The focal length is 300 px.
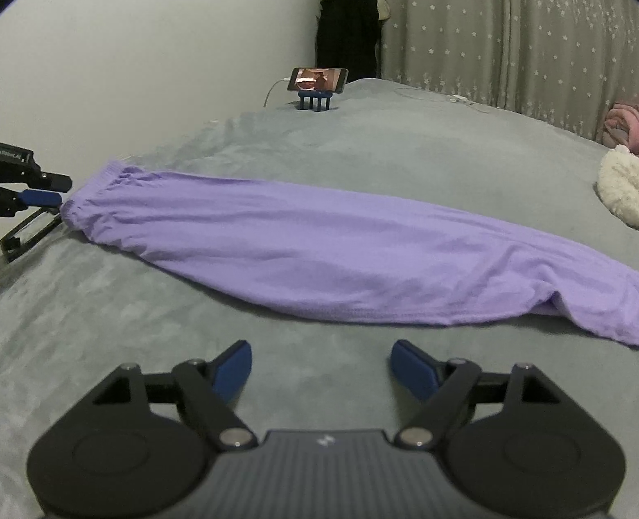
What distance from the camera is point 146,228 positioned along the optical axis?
251mm

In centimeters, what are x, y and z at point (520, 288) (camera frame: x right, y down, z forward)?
(13.7, 1.9, 17.5)

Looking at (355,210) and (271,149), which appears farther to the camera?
(271,149)

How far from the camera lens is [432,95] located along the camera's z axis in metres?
1.044

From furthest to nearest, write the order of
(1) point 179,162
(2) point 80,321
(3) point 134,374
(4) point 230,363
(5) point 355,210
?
1. (1) point 179,162
2. (5) point 355,210
3. (2) point 80,321
4. (4) point 230,363
5. (3) point 134,374

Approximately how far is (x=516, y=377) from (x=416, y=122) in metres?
0.645

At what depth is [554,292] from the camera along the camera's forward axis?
0.161 metres

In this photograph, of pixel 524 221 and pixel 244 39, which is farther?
pixel 244 39

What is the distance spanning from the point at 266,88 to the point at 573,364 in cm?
188.1

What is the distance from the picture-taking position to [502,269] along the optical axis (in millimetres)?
194

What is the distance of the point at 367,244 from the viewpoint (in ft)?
0.729

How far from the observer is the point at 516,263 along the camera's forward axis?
19.7cm

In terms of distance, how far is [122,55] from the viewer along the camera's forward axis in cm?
75.4

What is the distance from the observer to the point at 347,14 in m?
1.533

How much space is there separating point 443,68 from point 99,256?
91.54 inches

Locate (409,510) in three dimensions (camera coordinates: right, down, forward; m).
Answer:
(0.014, 0.039, 0.034)

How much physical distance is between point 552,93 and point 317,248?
237.5cm

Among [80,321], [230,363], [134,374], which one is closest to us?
[134,374]

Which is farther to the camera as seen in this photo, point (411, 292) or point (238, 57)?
point (238, 57)

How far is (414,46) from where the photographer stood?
1.738 metres

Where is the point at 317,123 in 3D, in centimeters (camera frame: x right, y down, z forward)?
(-0.4, -27.1, 56.5)

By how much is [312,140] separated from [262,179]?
0.589 feet

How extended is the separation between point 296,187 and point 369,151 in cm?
16.7
